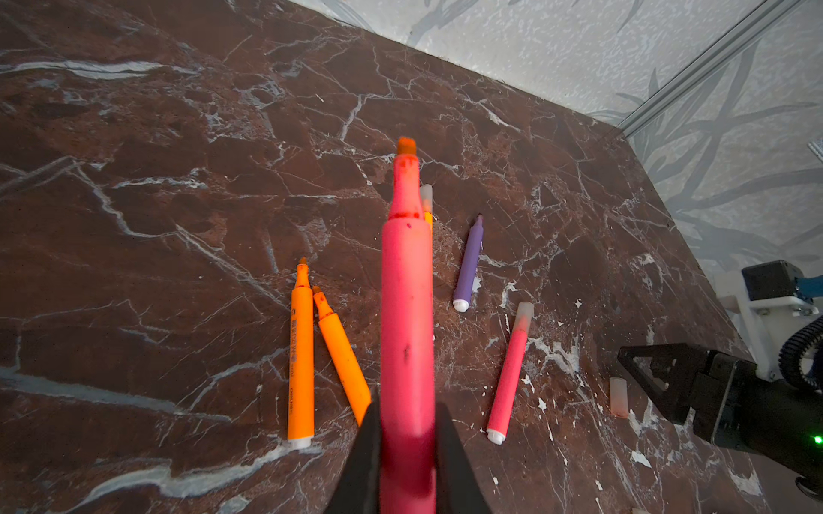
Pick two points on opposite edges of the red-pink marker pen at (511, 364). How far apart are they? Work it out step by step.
Real size ≈ 13.2 cm
Opposite edges: (494, 443), (525, 302)
Size in pixels = √((525 - 494)² + (443 - 302)²) = 144 px
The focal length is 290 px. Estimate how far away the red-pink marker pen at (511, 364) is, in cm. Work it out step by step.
Depth = focal length · real size / size in pixels = 290 · 13.2 / 144 = 26.6 cm
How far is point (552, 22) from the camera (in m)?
0.499
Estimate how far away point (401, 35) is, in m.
0.470
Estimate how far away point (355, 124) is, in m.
0.330
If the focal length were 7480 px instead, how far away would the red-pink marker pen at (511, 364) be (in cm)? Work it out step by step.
Depth = focal length · real size / size in pixels = 7480 · 13.2 / 144 = 685.7 cm
